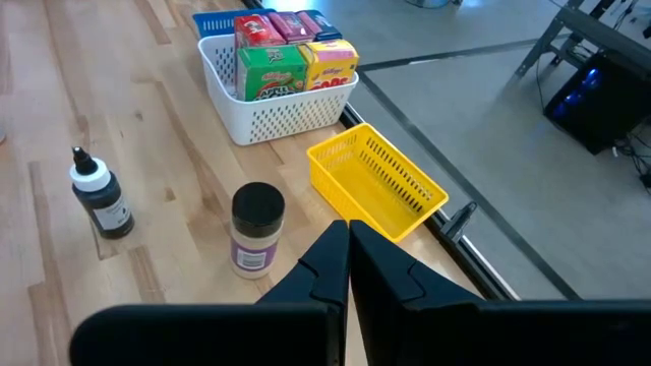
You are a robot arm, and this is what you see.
Q1. Find the true width of the jar seen at (258, 202). Tell me briefly.
A1. Around 42 millimetres across.

Q2. Depth reading at the jar seen at (258, 202)? Tell me briefly.
A2. Depth: 280 millimetres.

Q3. Find the depth of the black-capped bottle seen at (96, 186). Tell me briefly.
A3. 280 millimetres, roughly.

